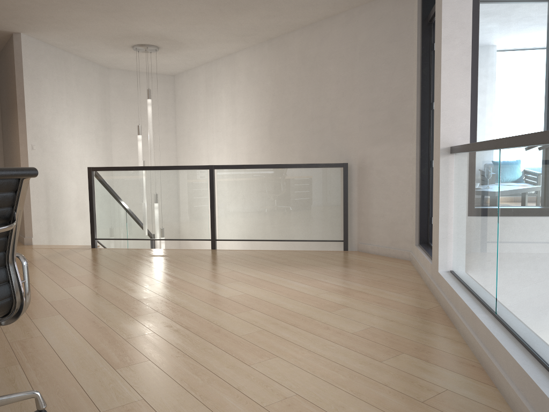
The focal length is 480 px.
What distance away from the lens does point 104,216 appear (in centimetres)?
586

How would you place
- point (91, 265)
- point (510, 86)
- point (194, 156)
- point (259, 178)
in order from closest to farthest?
1. point (510, 86)
2. point (91, 265)
3. point (259, 178)
4. point (194, 156)

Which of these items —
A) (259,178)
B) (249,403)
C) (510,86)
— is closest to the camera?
(249,403)

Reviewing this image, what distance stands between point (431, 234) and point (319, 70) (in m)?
2.48

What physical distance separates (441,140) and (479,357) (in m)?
1.59

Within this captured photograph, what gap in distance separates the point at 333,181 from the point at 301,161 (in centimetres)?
83

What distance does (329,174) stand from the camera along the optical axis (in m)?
5.41

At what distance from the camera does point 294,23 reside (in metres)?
5.77

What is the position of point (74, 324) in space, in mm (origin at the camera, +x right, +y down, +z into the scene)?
(-1269, 751, 3020)

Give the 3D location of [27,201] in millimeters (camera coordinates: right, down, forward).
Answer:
(-3215, -52, 6178)

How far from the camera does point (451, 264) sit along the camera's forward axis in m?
3.43

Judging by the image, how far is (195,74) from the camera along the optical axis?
8256mm

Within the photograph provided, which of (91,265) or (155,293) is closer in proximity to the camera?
(155,293)

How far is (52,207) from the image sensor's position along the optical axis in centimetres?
663

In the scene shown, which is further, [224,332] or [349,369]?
[224,332]

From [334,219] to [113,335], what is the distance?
3.17 meters

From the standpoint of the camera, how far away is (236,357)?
8.08 feet

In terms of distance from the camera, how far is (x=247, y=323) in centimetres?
298

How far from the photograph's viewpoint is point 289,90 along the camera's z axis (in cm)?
623

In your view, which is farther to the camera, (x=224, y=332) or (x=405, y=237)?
(x=405, y=237)

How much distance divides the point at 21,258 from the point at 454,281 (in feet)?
8.39

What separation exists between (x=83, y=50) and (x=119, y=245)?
9.54 ft

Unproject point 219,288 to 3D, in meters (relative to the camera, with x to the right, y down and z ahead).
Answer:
(-0.45, 0.67, 3.86)
